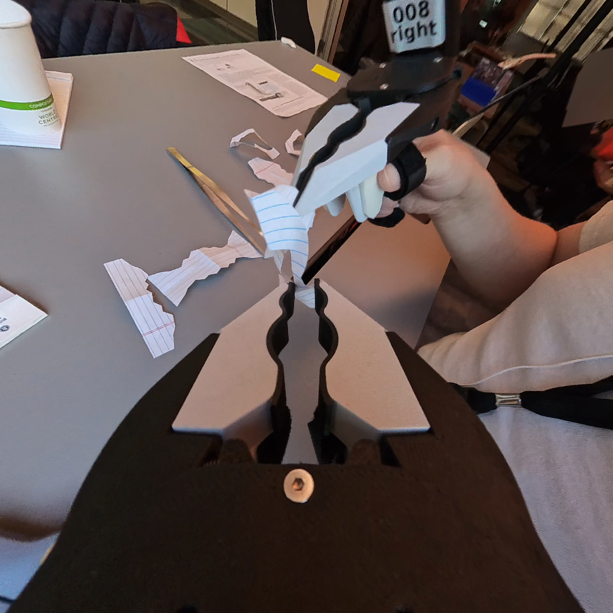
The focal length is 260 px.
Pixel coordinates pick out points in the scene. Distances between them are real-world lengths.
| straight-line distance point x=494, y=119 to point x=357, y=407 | 447 centimetres |
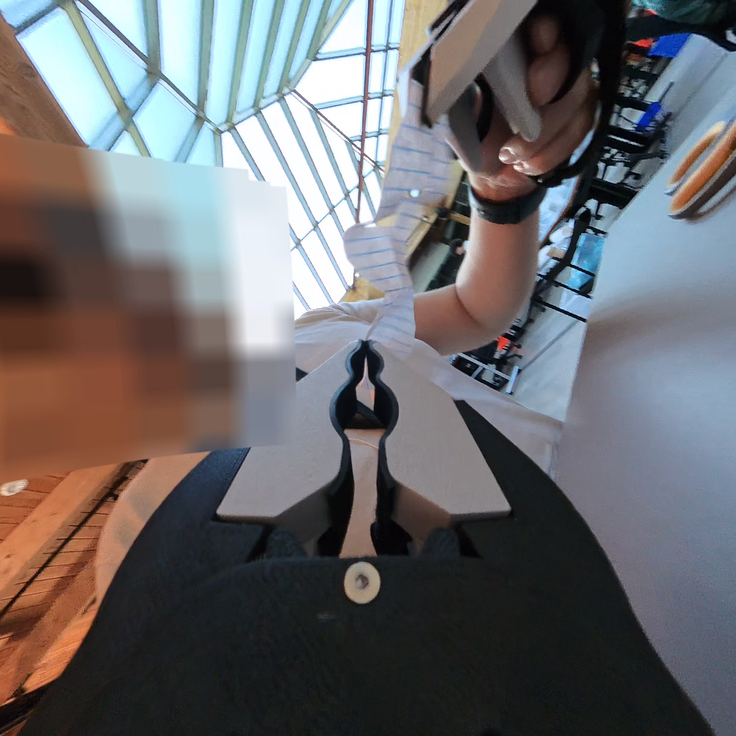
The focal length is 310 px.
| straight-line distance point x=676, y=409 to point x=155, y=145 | 531 centimetres |
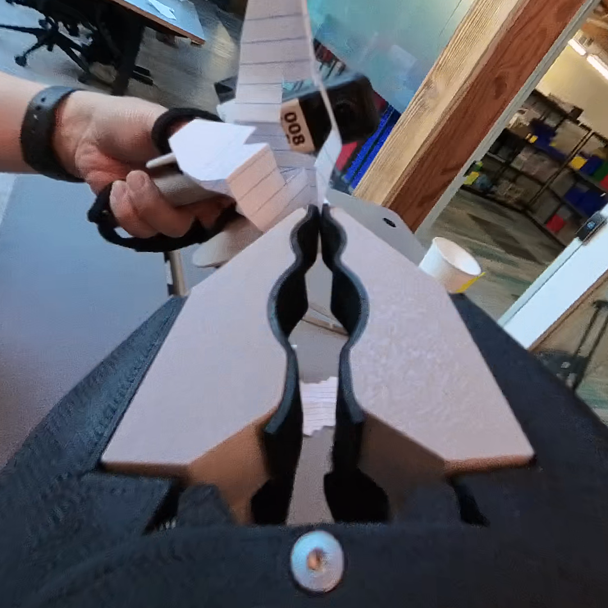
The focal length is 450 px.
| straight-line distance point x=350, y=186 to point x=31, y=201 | 381 centimetres |
